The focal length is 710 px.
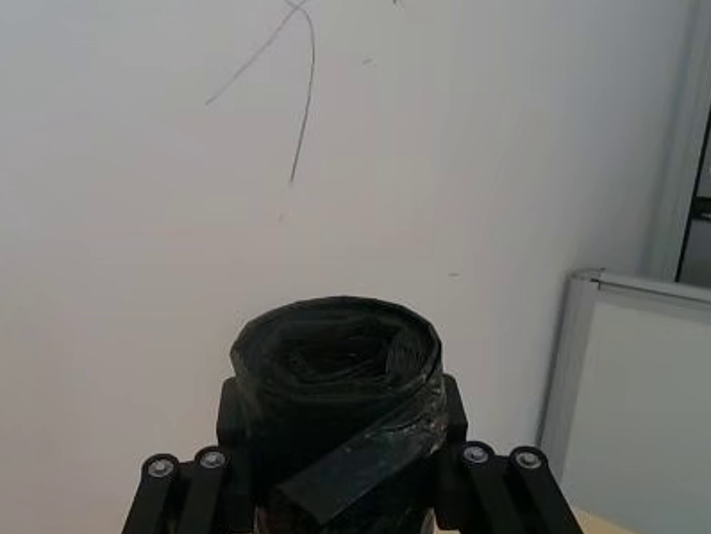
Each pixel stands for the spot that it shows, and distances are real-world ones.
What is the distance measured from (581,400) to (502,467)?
0.745 meters

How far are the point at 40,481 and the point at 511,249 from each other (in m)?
0.469

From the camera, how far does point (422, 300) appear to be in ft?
1.881

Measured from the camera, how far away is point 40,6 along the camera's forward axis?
296 millimetres

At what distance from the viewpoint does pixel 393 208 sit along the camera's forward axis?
0.509 m

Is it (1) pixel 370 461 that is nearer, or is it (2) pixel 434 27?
(1) pixel 370 461

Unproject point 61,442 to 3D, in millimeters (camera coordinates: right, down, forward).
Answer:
(-153, 91, 353)

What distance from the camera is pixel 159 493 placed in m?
0.140

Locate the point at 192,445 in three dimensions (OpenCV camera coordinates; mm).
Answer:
(-101, 110, 424)

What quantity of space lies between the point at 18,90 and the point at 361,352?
219 millimetres

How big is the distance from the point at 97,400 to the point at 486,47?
38.4cm

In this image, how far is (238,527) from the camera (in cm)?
15.1

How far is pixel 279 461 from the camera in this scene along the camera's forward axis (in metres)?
0.151

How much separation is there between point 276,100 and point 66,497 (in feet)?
0.809

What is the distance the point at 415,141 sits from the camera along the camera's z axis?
51.0 cm

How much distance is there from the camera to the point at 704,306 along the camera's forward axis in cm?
75.0

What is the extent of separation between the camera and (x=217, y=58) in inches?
14.40

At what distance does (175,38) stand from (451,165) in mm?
266

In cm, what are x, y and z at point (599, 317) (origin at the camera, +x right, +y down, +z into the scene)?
(28.0, 5.8, 82.2)

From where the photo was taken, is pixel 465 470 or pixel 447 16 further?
pixel 447 16

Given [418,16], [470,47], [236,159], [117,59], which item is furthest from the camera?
[470,47]

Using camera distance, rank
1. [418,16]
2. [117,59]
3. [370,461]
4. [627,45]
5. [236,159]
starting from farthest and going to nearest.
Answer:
[627,45], [418,16], [236,159], [117,59], [370,461]

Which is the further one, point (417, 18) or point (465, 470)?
point (417, 18)
